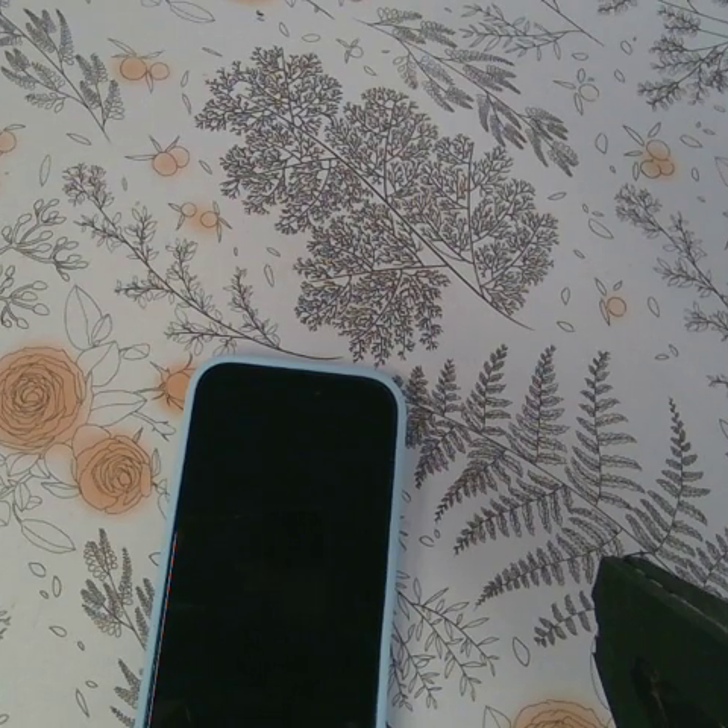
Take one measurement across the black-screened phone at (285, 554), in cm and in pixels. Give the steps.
Real size ≈ 7.0 cm
Opposite edges: (171, 542), (387, 566)
Size in the image = √((387 - 171)² + (566 - 542)²) = 217 px
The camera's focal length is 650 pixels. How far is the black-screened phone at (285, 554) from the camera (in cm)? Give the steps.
Distance = focal length · real size / size in the image = 650 · 7.0 / 217 = 21.0 cm
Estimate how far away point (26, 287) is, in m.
0.245
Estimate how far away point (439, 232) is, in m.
0.251
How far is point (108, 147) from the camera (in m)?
0.260
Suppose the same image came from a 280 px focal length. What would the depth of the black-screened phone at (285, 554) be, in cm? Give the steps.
Distance = focal length · real size / size in the image = 280 · 7.0 / 217 = 9.0 cm
